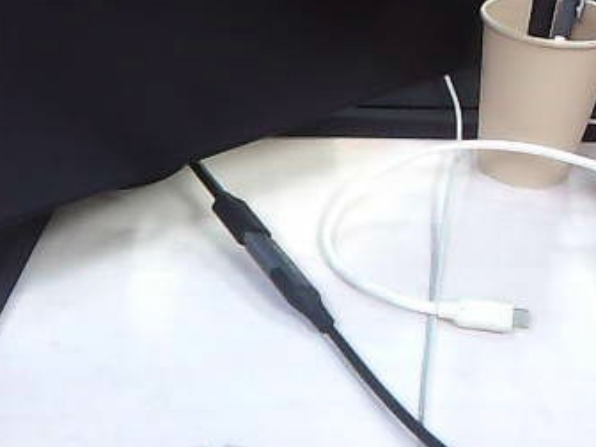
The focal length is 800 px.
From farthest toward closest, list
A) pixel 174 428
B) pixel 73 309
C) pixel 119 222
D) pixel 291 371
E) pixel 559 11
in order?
pixel 559 11 → pixel 119 222 → pixel 73 309 → pixel 291 371 → pixel 174 428

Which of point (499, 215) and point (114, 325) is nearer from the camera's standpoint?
point (114, 325)

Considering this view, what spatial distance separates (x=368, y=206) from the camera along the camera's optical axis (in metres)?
0.433

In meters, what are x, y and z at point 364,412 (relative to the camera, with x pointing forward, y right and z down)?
(0.317, 0.026, 0.072)

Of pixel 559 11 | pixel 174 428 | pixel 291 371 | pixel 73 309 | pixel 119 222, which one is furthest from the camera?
pixel 559 11

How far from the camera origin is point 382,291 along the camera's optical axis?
1.216 ft

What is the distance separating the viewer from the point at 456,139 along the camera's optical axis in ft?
1.612

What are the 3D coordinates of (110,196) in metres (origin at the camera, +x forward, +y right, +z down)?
(0.432, -0.100, -0.015)

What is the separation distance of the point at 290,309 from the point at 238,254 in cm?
4.7

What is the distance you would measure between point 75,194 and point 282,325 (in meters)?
0.107

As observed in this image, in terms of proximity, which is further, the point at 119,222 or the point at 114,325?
the point at 119,222

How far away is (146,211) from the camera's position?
16.64 inches

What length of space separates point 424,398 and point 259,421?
0.066m

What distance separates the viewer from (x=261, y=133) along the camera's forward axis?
398mm

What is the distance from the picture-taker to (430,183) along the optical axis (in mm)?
454

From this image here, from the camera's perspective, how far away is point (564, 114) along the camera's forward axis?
0.427 m

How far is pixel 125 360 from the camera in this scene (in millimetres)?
336

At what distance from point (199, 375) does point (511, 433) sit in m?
0.123

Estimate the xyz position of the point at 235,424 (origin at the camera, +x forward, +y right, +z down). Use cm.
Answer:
(31.1, -2.4, 7.5)

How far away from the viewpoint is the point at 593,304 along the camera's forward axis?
0.374 m

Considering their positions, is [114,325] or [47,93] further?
[114,325]

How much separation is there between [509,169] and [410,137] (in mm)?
69

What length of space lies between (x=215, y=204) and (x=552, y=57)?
186 millimetres
